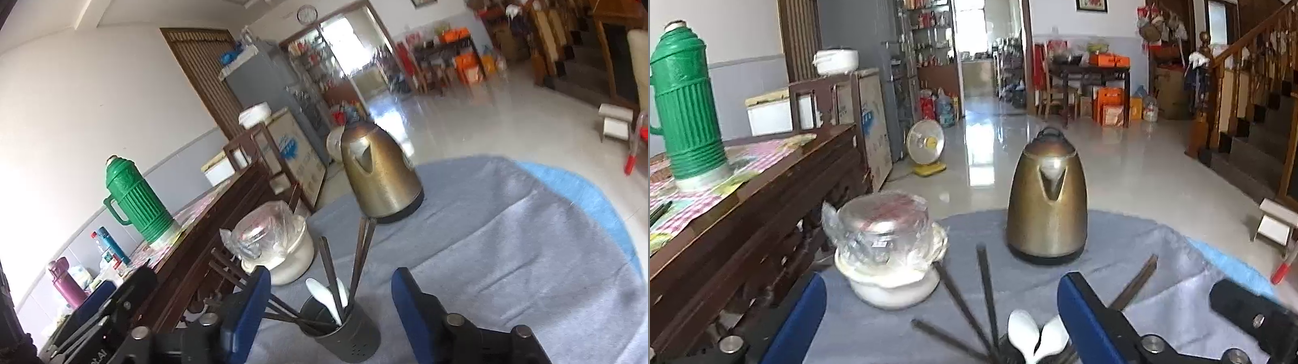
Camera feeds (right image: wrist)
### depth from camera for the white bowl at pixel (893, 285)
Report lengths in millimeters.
It's 449 millimeters away.

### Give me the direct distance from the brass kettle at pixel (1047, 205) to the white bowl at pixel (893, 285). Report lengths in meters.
Roughly 0.276 meters.

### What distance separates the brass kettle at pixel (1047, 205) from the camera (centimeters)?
52.9 centimeters, roughly.

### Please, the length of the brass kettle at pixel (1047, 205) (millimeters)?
It's 241 millimeters long.

